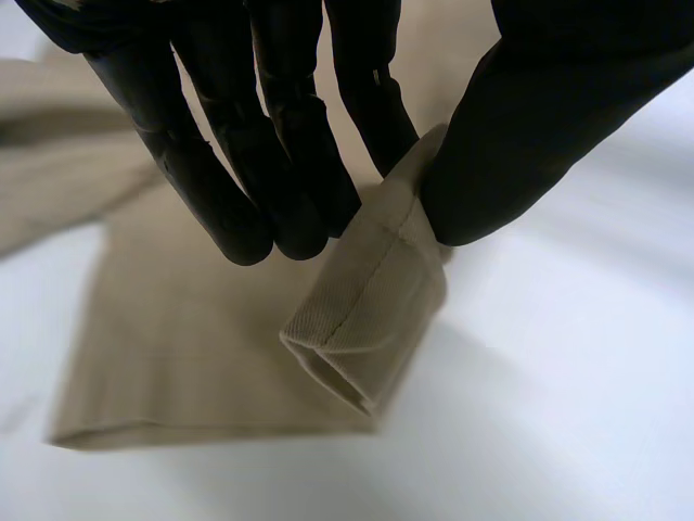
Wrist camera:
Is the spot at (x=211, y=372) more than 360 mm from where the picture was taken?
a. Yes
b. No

b.

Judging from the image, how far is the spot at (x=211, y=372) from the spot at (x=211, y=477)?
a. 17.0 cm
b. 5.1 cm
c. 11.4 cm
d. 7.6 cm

b.

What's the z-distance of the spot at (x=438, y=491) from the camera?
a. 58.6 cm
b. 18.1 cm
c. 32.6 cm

b.

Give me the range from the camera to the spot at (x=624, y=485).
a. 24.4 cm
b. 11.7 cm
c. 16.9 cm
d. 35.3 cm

c.

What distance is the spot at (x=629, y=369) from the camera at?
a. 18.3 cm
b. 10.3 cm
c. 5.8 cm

a.

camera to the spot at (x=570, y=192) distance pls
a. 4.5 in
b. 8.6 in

b.

